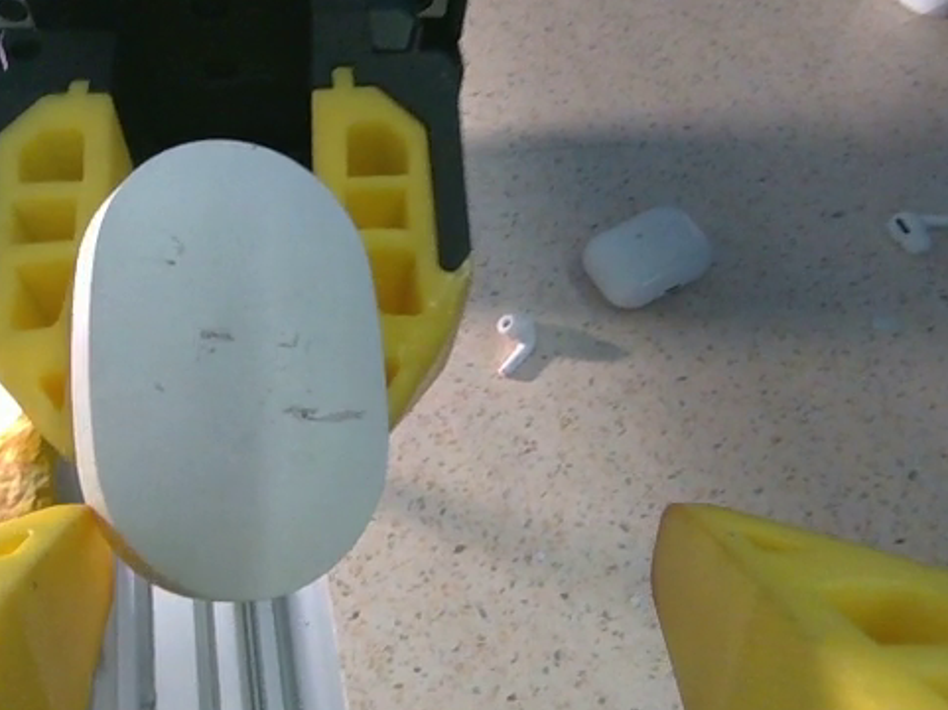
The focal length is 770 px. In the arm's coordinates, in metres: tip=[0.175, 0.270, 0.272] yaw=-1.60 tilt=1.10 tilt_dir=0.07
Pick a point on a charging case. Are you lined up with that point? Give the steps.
Charging case: pixel (233, 371)
Where the gripper would land, going straight down: (382, 545)
Offset right in the image ~ -0.011 m
Offset up in the image ~ 0.012 m
Image right, in the arm's axes = (cos(yaw), sin(yaw)) = (cos(-1.60), sin(-1.60)) = (-0.029, -1.000)
Image up, in the arm's axes = (-sin(yaw), cos(yaw)) = (1.000, -0.029)
Move = offset right * image right + offset up * image up = -0.011 * (-0.029, -1.000) + 0.012 * (1.000, -0.029) = (0.012, 0.011) m
New position = tip + move = (0.175, 0.270) + (0.012, 0.011) = (0.187, 0.281) m
Distance to move = sqrt(0.012**2 + 0.011**2) = 0.016 m
Lined up (within 0.02 m)? 0.016 < 0.02, so yes
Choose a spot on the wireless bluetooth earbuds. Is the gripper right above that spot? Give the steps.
Wireless bluetooth earbuds: pixel (517, 330)
Where the gripper would land, going straight down: (382, 545)
Offset right in the image ~ 0.018 m
Offset up in the image ~ 0.177 m
Image right, in the arm's axes = (cos(yaw), sin(yaw)) = (cos(-1.60), sin(-1.60)) = (-0.029, -1.000)
Image up, in the arm's axes = (-sin(yaw), cos(yaw)) = (1.000, -0.029)
Move = offset right * image right + offset up * image up = 0.018 * (-0.029, -1.000) + 0.177 * (1.000, -0.029) = (0.176, -0.023) m
New position = tip + move = (0.175, 0.270) + (0.176, -0.023) = (0.351, 0.247) m
Distance to move = sqrt(0.176**2 + (-0.023)**2) = 0.177 m
Lined up (within 0.02 m)? 0.177 >= 0.02, so no
